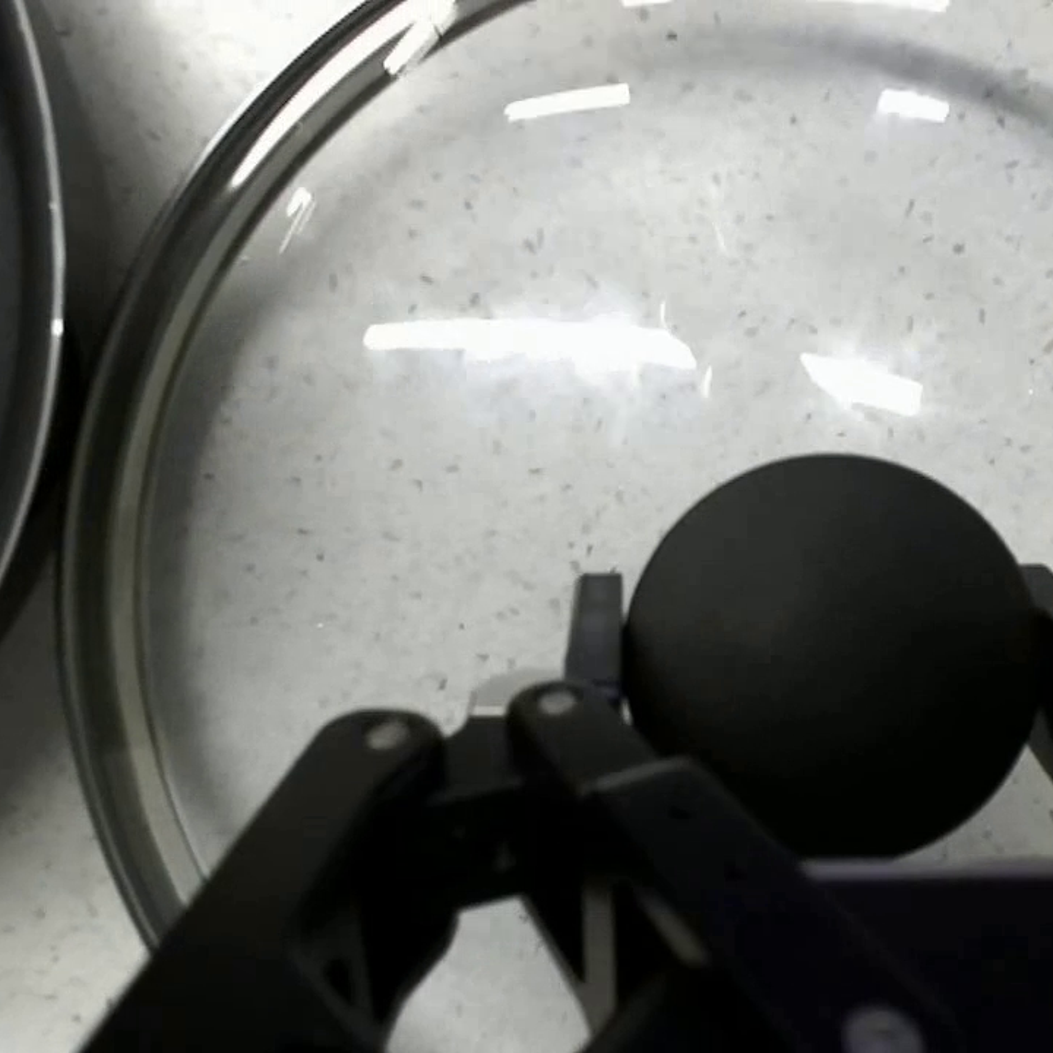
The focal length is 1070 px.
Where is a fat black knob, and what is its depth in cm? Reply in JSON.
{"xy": [834, 645], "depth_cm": 14.6}
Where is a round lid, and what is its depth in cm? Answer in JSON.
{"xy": [607, 424], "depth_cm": 24.3}
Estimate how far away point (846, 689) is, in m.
0.145
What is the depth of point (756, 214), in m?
0.242
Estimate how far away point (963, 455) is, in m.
0.249
